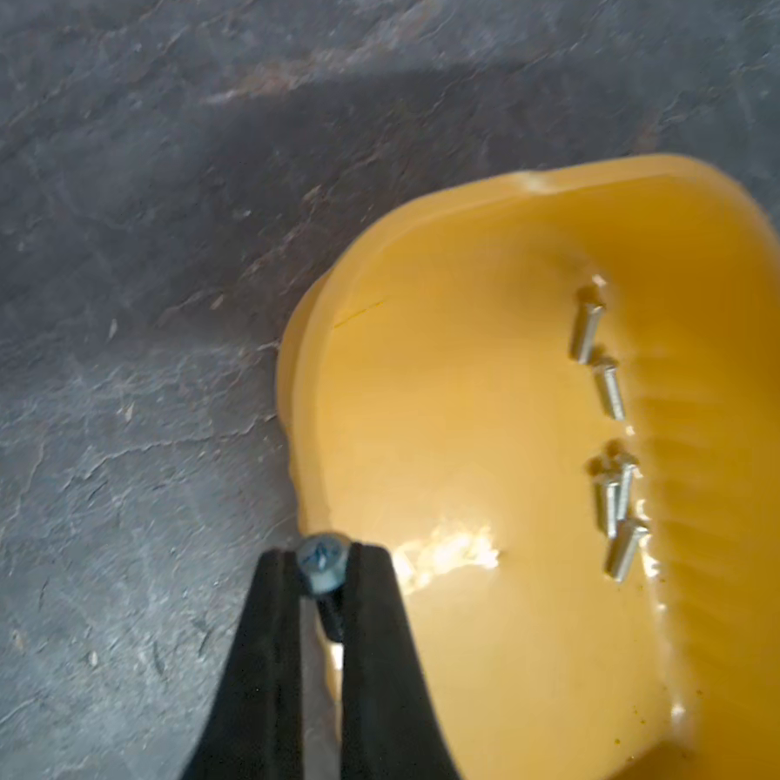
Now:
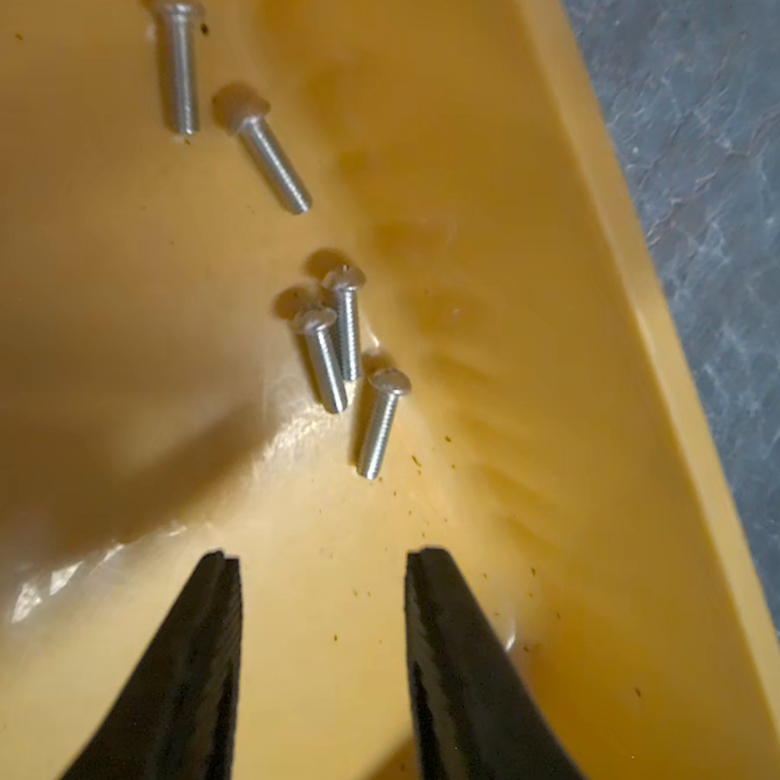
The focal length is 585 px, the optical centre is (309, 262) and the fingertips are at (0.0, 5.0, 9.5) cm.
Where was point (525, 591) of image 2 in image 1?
[690, 709]
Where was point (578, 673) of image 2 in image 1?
[728, 775]
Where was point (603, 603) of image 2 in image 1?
[762, 717]
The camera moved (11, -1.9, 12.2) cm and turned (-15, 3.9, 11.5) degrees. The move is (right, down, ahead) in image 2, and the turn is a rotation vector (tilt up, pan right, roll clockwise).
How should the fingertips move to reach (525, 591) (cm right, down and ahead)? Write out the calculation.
Match in image 1: (690, 709)
Lens distortion: small, but non-square pixels can throw off triangulation
Estimated depth ≈ 15.3 cm
Right of the camera ≈ 5.6 cm
Down from the camera ≈ 8.1 cm
From the fingertips = (right, down, depth) - fingertips = (5.6, 8.1, 15.3) - (0.0, 5.0, 9.5) = (5.6, 3.1, 5.8) cm
Would closing now pinch that exact spot? no
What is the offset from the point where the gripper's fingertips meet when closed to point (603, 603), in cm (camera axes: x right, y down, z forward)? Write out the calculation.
Match in image 1: (762, 717)
Lens distortion: small, but non-square pixels can throw off triangulation
Estimated depth ≈ 13.0 cm
Right of the camera ≈ 6.5 cm
Down from the camera ≈ 7.1 cm
From the fingertips = (right, down, depth) - fingertips = (6.5, 7.1, 13.0) - (0.0, 5.0, 9.5) = (6.5, 2.1, 3.5) cm
Would closing now pinch that exact spot? no
